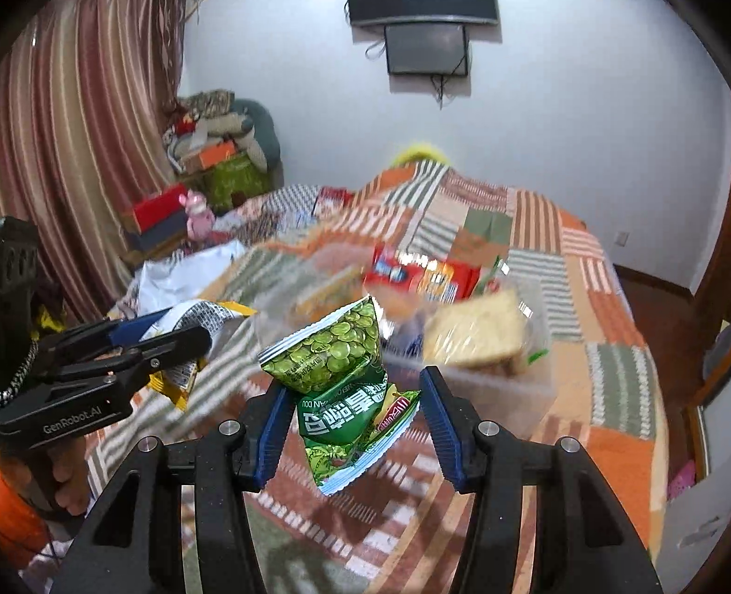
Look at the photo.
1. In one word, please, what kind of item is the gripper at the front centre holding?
Snack
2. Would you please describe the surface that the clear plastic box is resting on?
It is resting on a bed covered with a colourful patchwork-patterned spread.
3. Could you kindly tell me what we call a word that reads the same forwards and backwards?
A palindrome
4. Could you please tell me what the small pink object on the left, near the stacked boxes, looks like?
It looks like a pink stuffed toy animal.
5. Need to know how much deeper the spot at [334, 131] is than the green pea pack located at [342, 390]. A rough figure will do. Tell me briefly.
Estimated 132 cm.
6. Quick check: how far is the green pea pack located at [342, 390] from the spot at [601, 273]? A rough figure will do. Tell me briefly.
The distance is about 55 cm.
